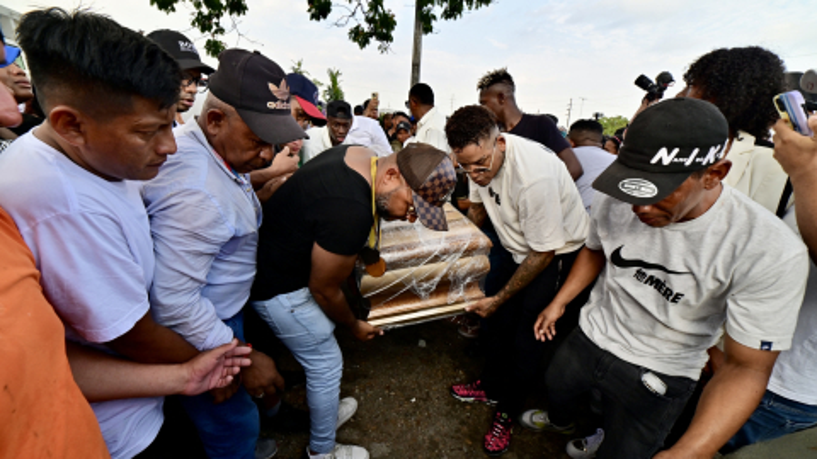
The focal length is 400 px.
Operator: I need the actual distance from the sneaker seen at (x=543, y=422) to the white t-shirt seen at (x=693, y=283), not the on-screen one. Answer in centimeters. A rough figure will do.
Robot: 83 centimeters.
